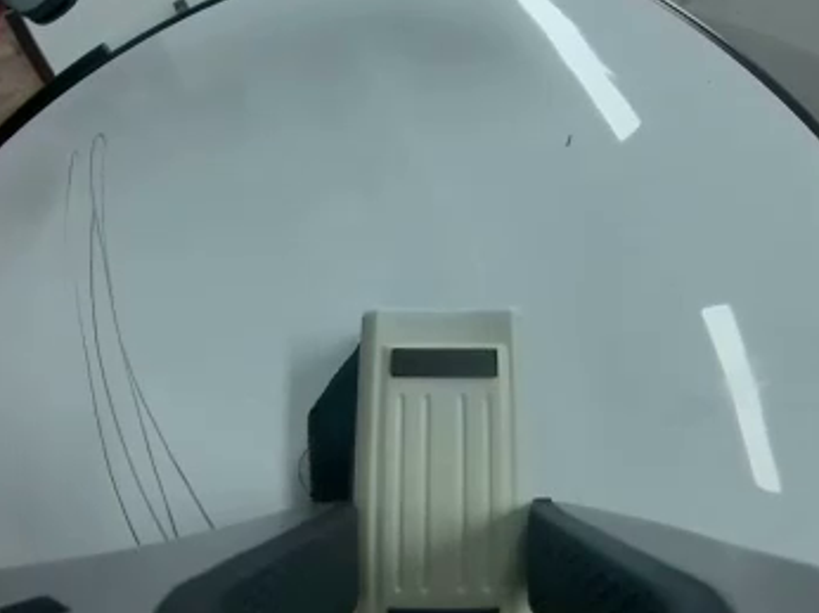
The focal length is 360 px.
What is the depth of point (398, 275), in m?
0.141
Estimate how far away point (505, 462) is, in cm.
9.5
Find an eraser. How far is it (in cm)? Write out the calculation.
Location: (441, 465)
Opposite edges: (351, 492), (517, 492)
Span in the image = 517 - 351 = 166 px
Actual span ≈ 4.7 cm
Depth = focal length · actual span / span in the image = 360 · 4.7 / 166 = 10.2 cm
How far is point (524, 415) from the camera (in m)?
0.099
